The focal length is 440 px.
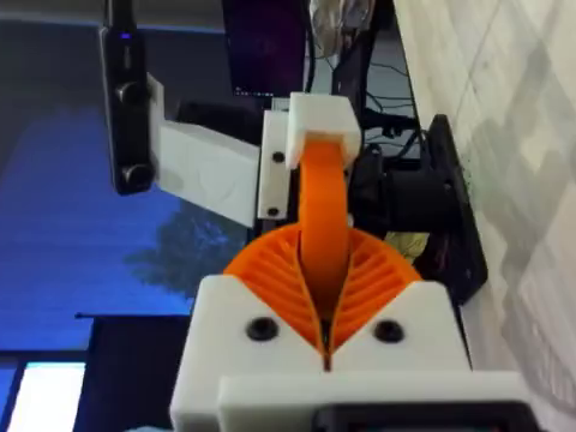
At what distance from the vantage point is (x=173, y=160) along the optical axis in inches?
13.07

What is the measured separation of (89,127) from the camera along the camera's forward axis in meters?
3.037

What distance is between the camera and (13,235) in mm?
2658

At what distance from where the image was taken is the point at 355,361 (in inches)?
4.25

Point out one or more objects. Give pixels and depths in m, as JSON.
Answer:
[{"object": "holder", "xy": [316, 125], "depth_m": 0.222}]

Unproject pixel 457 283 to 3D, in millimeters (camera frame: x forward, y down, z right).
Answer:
(406, 64, 160)

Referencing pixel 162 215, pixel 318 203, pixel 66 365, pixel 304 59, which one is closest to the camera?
pixel 318 203

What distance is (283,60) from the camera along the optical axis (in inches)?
74.72

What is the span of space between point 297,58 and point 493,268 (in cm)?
169.7

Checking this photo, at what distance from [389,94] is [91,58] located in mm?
2217

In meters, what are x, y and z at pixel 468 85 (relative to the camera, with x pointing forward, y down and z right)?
(0.415, -0.127, 0.176)

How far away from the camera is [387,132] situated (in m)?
1.028

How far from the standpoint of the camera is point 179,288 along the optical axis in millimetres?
2582

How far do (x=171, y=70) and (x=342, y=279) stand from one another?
3.510 metres

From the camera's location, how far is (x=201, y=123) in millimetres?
351

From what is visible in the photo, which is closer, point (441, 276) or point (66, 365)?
point (441, 276)

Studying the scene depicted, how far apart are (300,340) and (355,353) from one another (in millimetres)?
15

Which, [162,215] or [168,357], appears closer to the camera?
[168,357]
